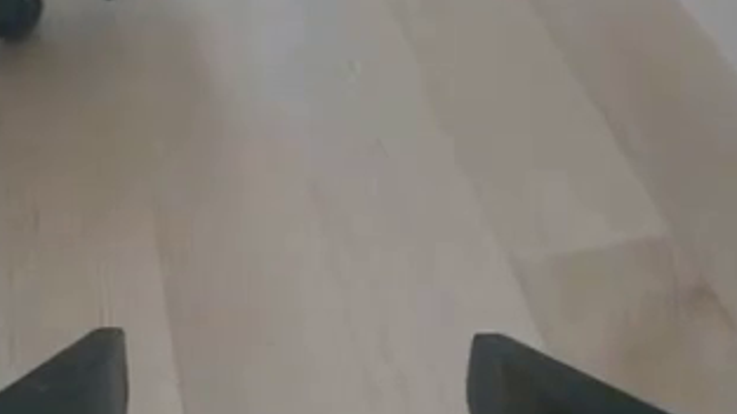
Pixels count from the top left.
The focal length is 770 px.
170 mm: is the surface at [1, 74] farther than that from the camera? yes
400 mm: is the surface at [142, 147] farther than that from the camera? no
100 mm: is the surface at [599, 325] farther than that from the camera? yes
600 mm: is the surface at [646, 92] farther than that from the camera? no
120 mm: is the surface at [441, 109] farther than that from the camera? yes
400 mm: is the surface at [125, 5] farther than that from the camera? no
